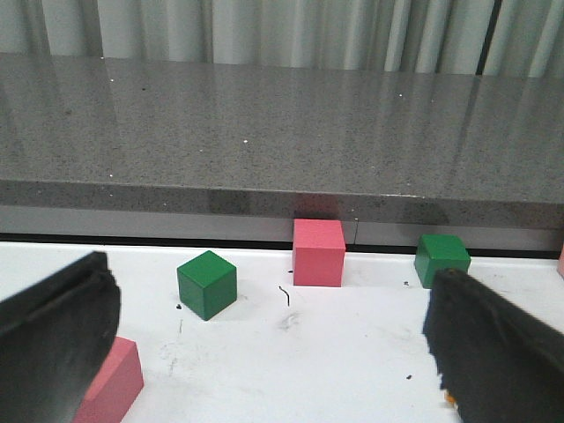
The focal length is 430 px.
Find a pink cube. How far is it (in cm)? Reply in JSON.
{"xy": [318, 253], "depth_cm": 50.8}
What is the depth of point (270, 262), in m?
0.574
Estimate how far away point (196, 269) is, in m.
0.481
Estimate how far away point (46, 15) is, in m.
1.056
